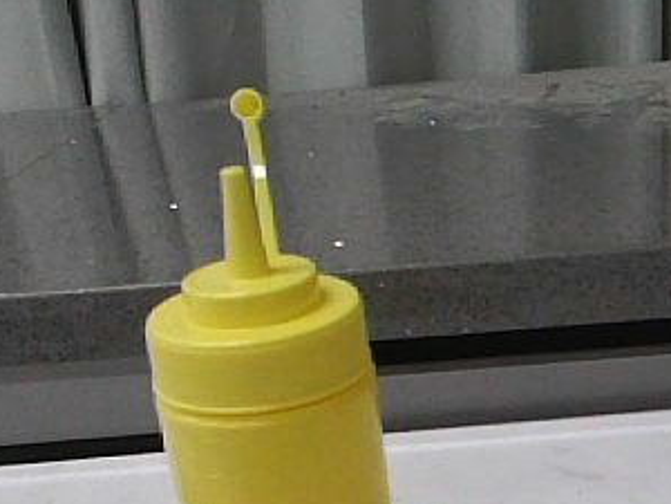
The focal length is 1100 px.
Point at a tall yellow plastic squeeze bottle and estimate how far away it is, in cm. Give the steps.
Position in the image: (262, 372)
Endpoints: (173, 465), (382, 425)
Size in pixels = sqrt((382 - 173)**2 + (465 - 425)**2) = 213 px
Real size ~ 6.0 cm
Depth = focal length * real size / size in pixels = 1100 * 6.0 / 213 = 31.0 cm
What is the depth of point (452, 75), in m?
1.168
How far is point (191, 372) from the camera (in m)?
0.291
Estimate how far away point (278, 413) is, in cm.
29.2
